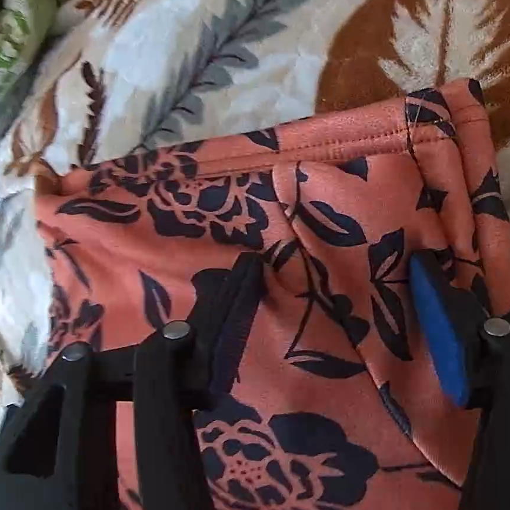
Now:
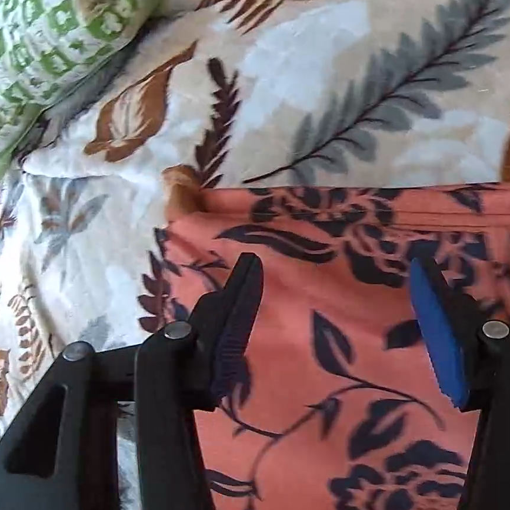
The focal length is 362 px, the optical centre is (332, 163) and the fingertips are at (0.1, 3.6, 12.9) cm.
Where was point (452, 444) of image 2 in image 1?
[251, 398]
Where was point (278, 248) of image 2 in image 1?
[94, 215]
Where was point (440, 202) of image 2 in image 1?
[239, 147]
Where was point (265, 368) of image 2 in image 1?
[114, 331]
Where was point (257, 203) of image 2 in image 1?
[92, 179]
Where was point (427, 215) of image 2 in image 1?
[223, 161]
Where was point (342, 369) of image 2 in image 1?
[162, 323]
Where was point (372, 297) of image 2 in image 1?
[178, 249]
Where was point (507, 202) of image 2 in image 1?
[299, 134]
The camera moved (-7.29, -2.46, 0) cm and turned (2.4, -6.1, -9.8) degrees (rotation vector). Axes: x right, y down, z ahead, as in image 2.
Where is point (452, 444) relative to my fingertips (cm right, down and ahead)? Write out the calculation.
In image 1: (251, 398)
Lens distortion: too large to triangulate
Depth by eye ≈ 9.6 cm
Right of the camera ≈ 4.3 cm
Down from the camera ≈ 10.1 cm
From the fingertips = (right, down, depth) - fingertips = (4.3, 10.1, 9.6) - (0.1, 3.6, 12.9) = (4.2, 6.5, -3.3) cm
Would the fingertips close on that exact spot? no
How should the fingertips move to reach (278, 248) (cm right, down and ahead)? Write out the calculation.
In image 1: (94, 215)
Lens distortion: too large to triangulate
Depth by eye ≈ 16.0 cm
Right of the camera = (x - centre x) × depth / focal length = (278 - 332) × 16.0 / 362 = -2.4 cm
Down from the camera = (y - centre y) × depth / focal length = (248 - 163) × 16.0 / 362 = 3.8 cm
From the fingertips = (right, down, depth) - fingertips = (-2.4, 3.8, 16.0) - (0.1, 3.6, 12.9) = (-2.5, 0.2, 3.1) cm
Would the fingertips close on that exact spot? no
